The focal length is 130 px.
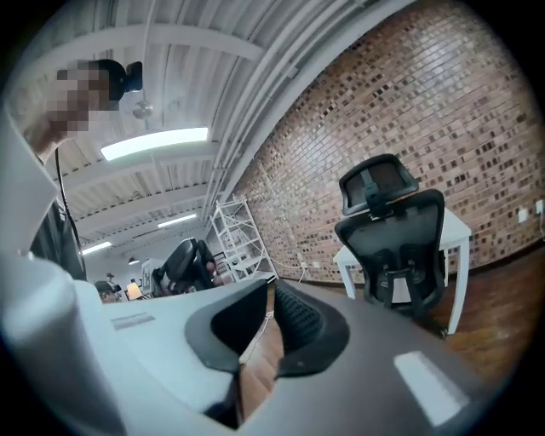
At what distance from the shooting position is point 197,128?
141.5 cm

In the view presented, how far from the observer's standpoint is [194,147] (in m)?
2.116

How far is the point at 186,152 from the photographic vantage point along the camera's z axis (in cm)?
203.7

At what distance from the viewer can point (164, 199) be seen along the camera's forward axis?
2876 millimetres
